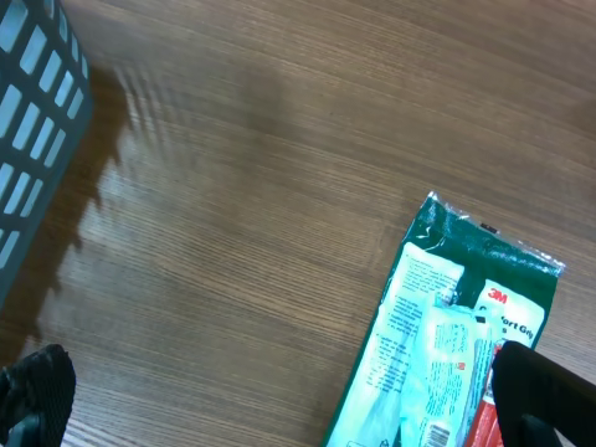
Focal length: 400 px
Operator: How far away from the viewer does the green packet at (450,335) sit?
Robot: around 28.7cm
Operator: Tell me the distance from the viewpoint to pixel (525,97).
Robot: around 37.2cm
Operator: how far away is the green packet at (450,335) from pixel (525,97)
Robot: around 23.4cm
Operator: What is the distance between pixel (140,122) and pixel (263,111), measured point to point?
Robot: around 10.1cm
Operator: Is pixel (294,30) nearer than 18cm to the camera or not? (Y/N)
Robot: N
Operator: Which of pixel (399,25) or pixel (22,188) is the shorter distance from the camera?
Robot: pixel (22,188)
